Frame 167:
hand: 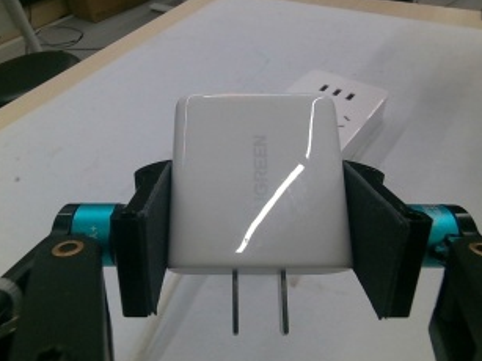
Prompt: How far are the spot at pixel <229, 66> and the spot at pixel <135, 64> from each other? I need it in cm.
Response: 13.3 cm

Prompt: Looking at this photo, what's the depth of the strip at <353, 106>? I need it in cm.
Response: 32.6 cm

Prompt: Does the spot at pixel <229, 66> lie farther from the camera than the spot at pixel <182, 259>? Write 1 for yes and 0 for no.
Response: 1

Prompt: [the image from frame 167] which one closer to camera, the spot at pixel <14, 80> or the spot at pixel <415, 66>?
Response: the spot at pixel <415, 66>

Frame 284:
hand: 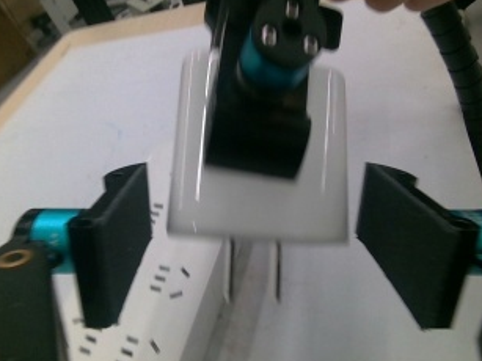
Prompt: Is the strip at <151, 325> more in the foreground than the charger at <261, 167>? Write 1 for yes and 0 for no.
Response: 0

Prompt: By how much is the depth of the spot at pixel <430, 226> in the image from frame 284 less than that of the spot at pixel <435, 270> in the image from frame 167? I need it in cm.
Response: 15.8 cm

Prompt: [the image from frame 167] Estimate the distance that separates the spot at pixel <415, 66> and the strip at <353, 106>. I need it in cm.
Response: 16.5 cm

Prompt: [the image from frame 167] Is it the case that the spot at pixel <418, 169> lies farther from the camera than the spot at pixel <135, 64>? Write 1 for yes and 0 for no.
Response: 0

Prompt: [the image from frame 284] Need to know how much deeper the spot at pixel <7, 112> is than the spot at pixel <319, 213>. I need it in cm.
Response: 32.8 cm

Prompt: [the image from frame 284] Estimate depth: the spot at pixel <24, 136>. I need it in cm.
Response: 39.7 cm

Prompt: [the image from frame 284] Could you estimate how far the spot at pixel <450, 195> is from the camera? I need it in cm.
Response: 22.0 cm

